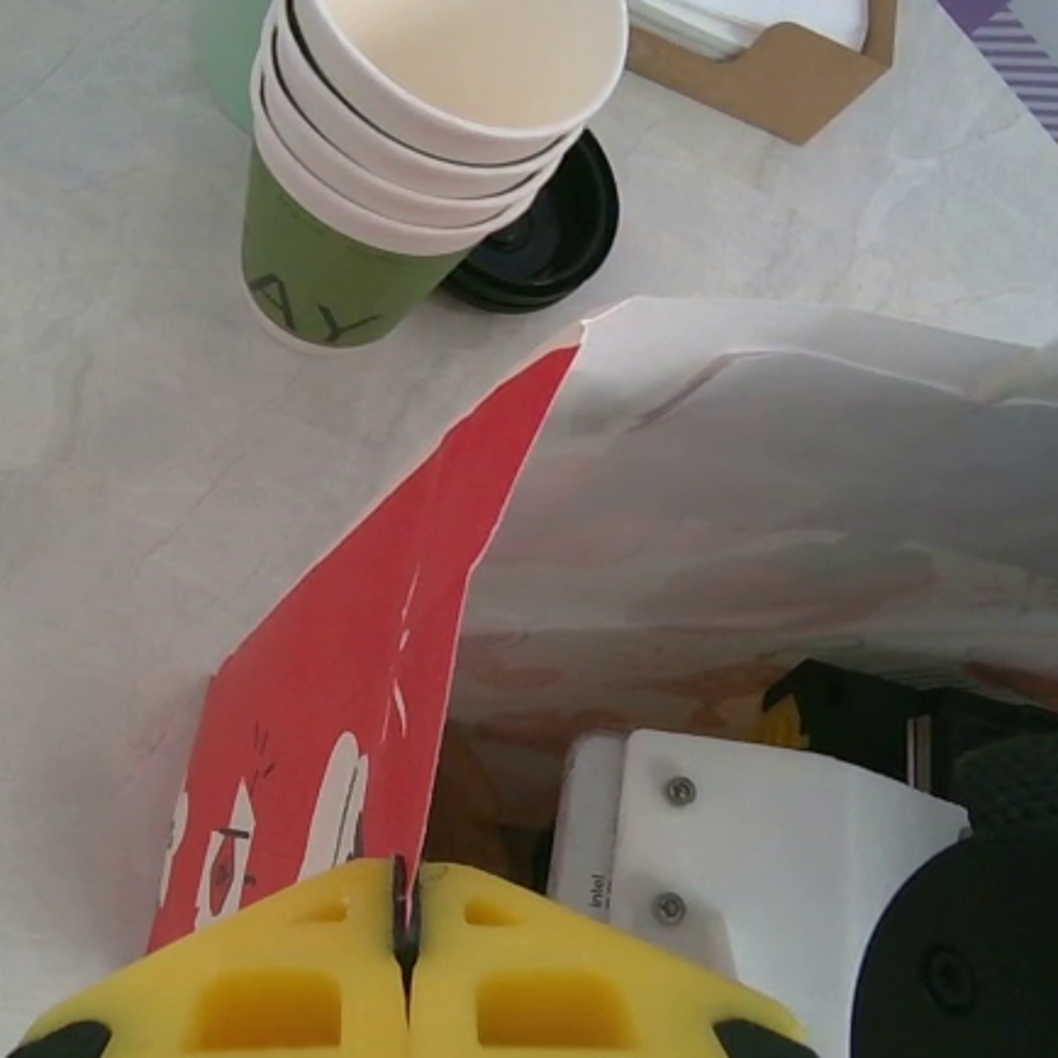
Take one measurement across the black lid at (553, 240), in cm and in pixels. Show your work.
Actual size ≈ 7.7 cm
Edges: (488, 310), (614, 176)
Size in the image = √((614 − 488)² + (310 − 176)²) = 184 px
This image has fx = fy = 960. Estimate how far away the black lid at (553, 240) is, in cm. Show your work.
Depth = focal length × actual size / size in the image = 960 × 7.7 / 184 = 40.2 cm
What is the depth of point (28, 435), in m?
0.33
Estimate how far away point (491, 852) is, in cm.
30.7
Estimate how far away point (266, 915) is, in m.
0.08
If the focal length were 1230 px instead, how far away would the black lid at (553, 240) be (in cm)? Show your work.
Depth = focal length × actual size / size in the image = 1230 × 7.7 / 184 = 51.5 cm
